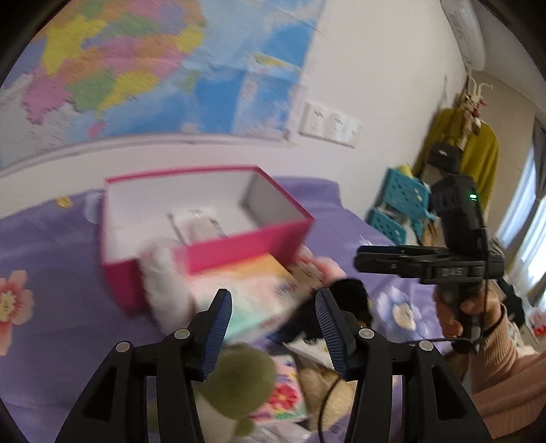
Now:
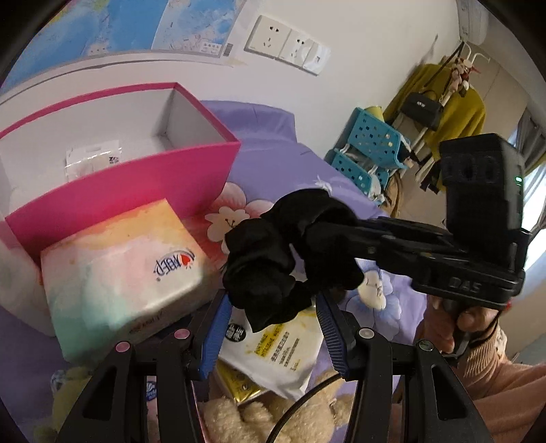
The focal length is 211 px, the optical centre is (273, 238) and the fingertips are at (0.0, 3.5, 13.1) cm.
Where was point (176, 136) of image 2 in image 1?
[260, 208]
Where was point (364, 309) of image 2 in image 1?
[399, 330]
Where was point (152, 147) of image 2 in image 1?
[242, 216]
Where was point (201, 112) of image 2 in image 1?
[281, 193]
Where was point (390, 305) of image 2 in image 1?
[419, 328]
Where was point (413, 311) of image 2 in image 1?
[437, 331]
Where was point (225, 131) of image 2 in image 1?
[302, 209]
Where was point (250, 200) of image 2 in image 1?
[316, 256]
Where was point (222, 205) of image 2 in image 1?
[298, 260]
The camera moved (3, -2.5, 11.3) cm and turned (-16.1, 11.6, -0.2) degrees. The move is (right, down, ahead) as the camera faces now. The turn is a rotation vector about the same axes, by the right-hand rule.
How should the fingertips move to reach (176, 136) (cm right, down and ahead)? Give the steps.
In image 1: (260, 208)
Lens distortion: too large to triangulate
Depth ~ 24.3 cm
Right of the camera ~ -13.3 cm
Down from the camera ~ -14.1 cm
Offset = (right, down, depth) - fingertips = (-13.3, -14.1, 24.3) - (0.0, 3.5, 13.1) = (-13.3, -17.6, 11.2) cm
Between the fingers? no
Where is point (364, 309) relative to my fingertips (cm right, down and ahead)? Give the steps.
In image 1: (399, 330)
Lens distortion: too large to triangulate
Depth ~ 23.0 cm
Right of the camera ~ 11.1 cm
Down from the camera ~ 8.7 cm
Offset = (right, down, depth) - fingertips = (11.1, 8.7, 23.0) - (0.0, 3.5, 13.1) = (11.1, 5.2, 9.9) cm
Between the fingers? no
